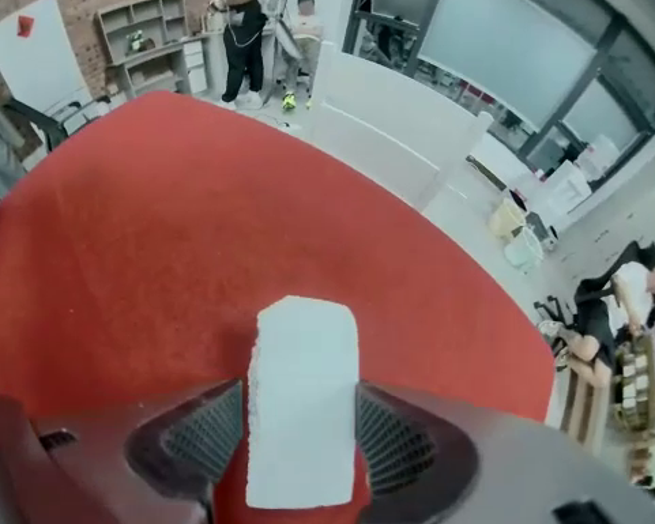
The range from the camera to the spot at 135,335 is 0.095 m.
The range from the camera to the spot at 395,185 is 0.475 m.
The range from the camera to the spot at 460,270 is 0.195 m.
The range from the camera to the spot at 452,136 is 0.339 m.
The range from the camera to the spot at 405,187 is 0.462 m.
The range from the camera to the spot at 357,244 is 0.175 m.
